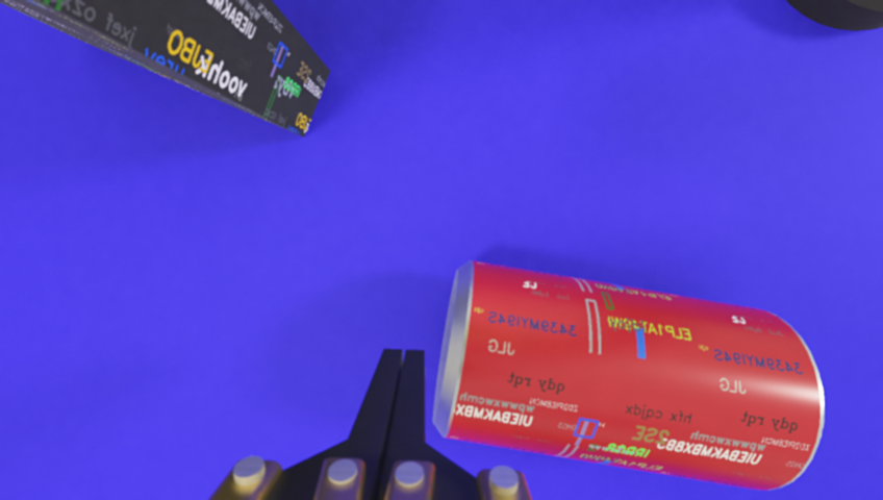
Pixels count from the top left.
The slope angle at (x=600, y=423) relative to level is 13°.
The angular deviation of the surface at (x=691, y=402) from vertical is 82°.
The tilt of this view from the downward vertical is 5°.
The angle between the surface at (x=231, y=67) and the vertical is 0°.
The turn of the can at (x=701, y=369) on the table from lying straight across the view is 10°.
